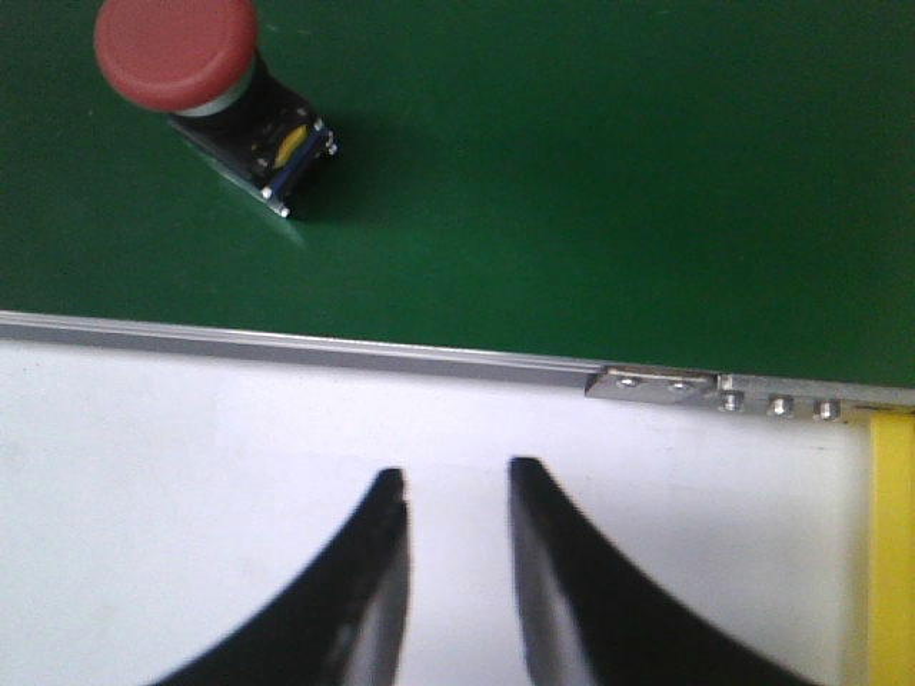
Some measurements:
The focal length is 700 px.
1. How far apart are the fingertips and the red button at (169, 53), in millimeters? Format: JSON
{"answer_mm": 122}
